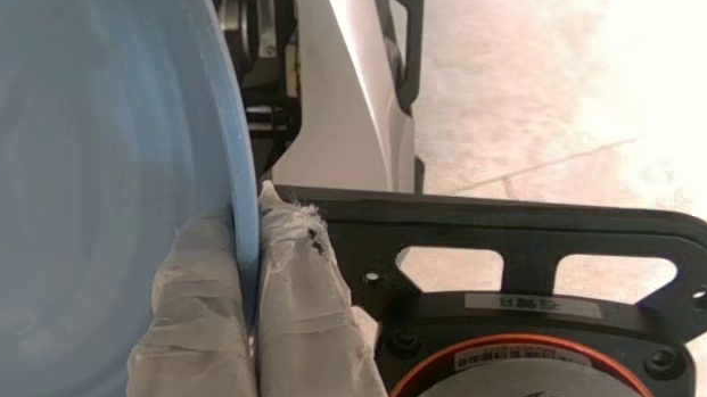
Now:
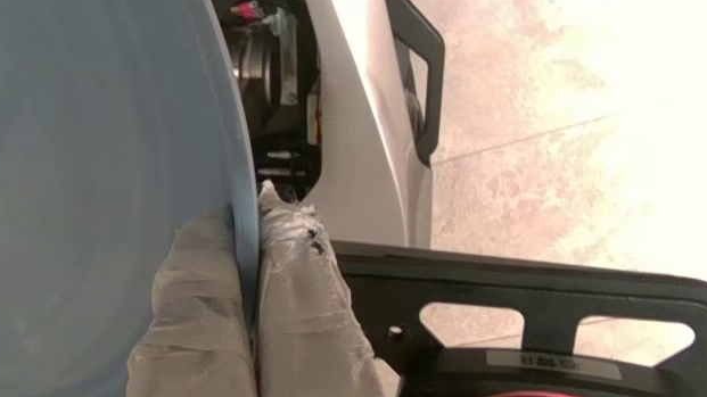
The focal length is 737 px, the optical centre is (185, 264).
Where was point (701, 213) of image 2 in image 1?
out of view
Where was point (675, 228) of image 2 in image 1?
out of view
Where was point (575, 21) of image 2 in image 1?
out of view
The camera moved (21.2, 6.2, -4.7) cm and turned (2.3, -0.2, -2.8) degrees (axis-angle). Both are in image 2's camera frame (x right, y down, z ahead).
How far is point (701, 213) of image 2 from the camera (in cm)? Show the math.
Match in image 1: out of view, so can't triangulate
Estimated depth: about 103.5 cm
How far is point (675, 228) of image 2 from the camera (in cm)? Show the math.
Match in image 1: out of view, so can't triangulate
Estimated depth: about 105.4 cm
